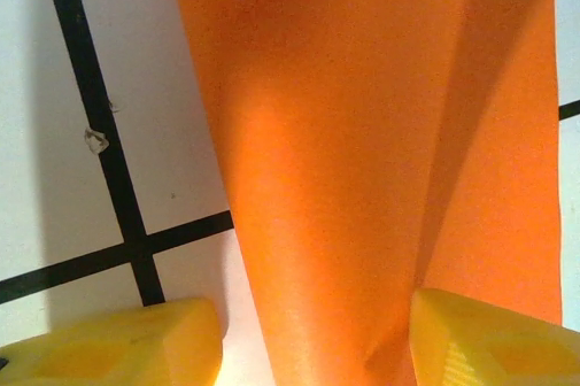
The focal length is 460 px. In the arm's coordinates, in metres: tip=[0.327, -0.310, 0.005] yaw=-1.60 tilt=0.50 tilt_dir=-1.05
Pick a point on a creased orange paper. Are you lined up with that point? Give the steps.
Creased orange paper: pixel (366, 6)
Spot straight below the gripper: (304, 309)
Gap right in the image: about 0.013 m
Gap up in the image: about 0.060 m
Image right, in the arm's axes = (cos(yaw), sin(yaw)) = (cos(-1.60), sin(-1.60)) = (-0.029, -1.000)
Image up, in the arm's axes = (-sin(yaw), cos(yaw)) = (1.000, -0.029)
Move = gap right * image right + gap up * image up = 0.013 * (-0.029, -1.000) + 0.060 * (1.000, -0.029) = (0.060, -0.015) m
New position = tip + move = (0.327, -0.310) + (0.060, -0.015) = (0.387, -0.325) m
Length of the move = sqrt(0.060^2 + (-0.015)^2) = 0.062 m
Lined up (within 0.02 m)? 0.062 >= 0.02, so no
